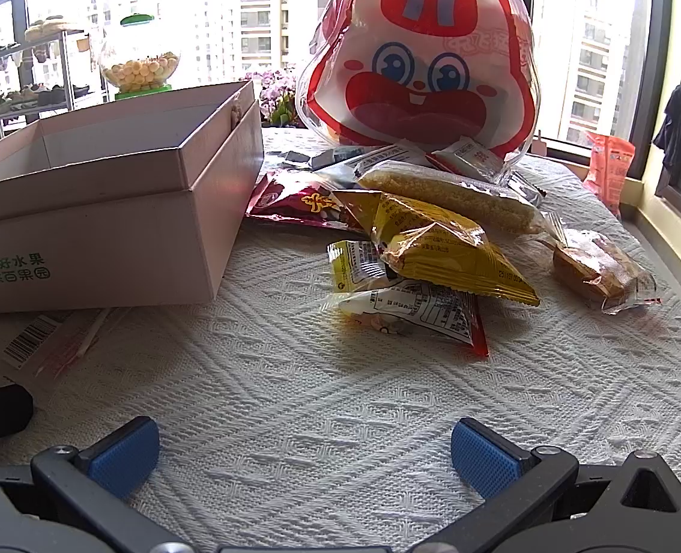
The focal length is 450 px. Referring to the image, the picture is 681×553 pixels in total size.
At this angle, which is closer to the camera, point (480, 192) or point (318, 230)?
point (480, 192)

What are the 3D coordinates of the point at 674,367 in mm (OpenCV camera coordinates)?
(178, 42, 185)

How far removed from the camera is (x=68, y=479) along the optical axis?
66 millimetres

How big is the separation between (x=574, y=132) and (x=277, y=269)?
2145 mm

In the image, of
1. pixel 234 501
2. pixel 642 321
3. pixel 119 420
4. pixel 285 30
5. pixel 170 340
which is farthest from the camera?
pixel 285 30

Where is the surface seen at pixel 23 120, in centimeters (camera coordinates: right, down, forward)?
(-193.8, -103.3, 216.1)

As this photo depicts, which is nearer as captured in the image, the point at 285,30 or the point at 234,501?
the point at 234,501

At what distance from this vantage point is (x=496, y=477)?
9.9cm

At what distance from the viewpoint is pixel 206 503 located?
12.3 cm

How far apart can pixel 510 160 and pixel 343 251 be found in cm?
23.2

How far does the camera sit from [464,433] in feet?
0.427

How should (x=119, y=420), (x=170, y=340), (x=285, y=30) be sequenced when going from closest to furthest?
(x=119, y=420) < (x=170, y=340) < (x=285, y=30)

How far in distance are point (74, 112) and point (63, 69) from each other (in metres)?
1.842

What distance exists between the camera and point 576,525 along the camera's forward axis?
0.057 meters

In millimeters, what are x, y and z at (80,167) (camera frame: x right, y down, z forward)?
(-99, -45, 149)

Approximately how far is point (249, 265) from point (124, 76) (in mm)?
291

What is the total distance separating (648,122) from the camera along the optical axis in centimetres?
163.7

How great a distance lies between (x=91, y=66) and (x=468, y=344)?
92.65 inches

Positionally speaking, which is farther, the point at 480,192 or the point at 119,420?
the point at 480,192

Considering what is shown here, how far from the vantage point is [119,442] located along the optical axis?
9.6 cm

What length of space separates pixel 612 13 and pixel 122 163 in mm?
2307

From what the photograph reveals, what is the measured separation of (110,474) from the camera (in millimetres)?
86

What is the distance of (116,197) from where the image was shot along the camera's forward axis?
15.8 cm
